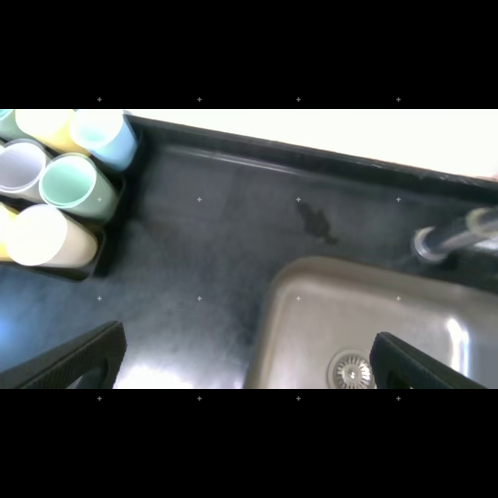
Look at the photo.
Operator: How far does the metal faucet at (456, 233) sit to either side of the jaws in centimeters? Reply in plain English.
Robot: To be in line with the metal faucet at (456, 233), the fingertips should slide 25.8 cm to the right.
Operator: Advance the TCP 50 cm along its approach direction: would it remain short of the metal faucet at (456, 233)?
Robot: no
